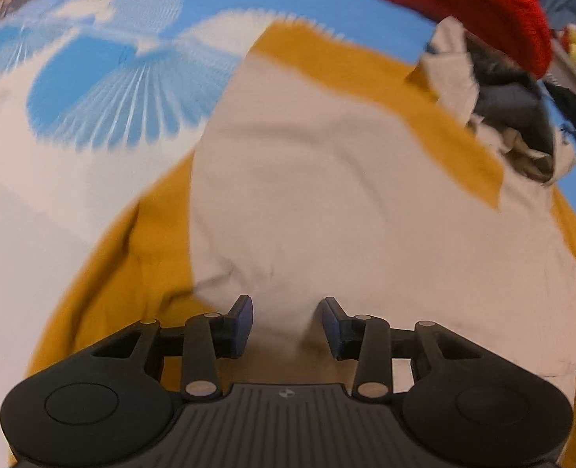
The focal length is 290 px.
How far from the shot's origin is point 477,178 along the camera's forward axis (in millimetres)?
232

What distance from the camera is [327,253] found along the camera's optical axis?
177 millimetres

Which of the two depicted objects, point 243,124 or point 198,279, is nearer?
point 198,279

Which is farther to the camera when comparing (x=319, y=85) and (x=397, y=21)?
(x=397, y=21)

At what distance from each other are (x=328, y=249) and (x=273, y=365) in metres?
0.077

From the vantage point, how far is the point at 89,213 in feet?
0.559

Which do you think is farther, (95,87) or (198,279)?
(95,87)

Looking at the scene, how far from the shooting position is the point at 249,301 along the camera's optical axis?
0.443ft

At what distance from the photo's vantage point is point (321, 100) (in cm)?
20.9

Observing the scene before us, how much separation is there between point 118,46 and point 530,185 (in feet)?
1.682

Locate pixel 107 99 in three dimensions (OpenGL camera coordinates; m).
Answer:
(-0.164, 0.122, -0.207)

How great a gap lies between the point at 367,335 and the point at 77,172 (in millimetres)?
223

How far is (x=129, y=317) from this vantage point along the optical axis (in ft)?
0.479

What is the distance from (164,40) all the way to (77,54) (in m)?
0.111

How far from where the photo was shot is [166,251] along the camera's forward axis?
0.501 ft

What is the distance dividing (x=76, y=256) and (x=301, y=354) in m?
0.159

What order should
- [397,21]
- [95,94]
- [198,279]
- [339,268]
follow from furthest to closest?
[397,21] > [95,94] > [339,268] > [198,279]

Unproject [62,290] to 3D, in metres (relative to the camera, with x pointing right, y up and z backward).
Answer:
(-0.148, -0.037, -0.148)

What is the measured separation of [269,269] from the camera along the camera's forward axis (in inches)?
6.51

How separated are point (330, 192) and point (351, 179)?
0.77 inches

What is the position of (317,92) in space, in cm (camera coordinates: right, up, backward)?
(2.3, 11.3, -21.3)

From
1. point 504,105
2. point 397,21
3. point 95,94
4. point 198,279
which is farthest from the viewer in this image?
point 397,21

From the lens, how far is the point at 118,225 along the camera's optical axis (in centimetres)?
14.7
